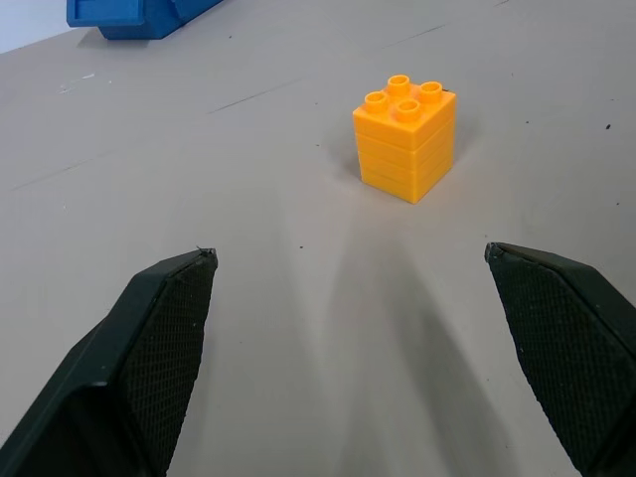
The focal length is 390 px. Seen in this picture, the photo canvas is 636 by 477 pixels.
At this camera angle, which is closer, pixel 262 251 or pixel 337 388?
pixel 337 388

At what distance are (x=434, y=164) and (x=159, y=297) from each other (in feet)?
0.445

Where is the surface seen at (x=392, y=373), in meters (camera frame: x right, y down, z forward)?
(0.023, 0.042, 0.123)

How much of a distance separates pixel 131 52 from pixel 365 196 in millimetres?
336

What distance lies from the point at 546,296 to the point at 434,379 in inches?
2.14

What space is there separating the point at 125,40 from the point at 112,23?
4.3 centimetres

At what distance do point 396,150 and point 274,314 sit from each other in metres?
0.081

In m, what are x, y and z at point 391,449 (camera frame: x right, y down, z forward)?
(0.020, 0.058, 0.108)

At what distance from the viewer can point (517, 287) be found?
87 mm

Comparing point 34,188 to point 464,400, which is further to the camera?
point 34,188

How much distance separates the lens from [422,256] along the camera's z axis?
6.04 inches

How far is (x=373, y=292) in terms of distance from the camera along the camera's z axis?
0.476 feet

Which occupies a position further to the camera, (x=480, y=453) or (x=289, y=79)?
(x=289, y=79)

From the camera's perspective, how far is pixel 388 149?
0.161 m

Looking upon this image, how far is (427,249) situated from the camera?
0.510 ft

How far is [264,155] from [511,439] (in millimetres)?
172

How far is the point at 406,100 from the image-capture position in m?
0.154

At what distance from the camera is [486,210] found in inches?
6.54

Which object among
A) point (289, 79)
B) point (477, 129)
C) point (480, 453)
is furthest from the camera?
point (289, 79)

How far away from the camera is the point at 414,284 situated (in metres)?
0.144

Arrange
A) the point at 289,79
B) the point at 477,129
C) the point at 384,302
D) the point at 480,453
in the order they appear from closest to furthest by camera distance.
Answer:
the point at 480,453, the point at 384,302, the point at 477,129, the point at 289,79

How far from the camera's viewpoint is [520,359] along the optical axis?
0.280 ft

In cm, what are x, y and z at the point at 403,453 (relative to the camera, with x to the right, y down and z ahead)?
(2.4, 5.9, 10.7)
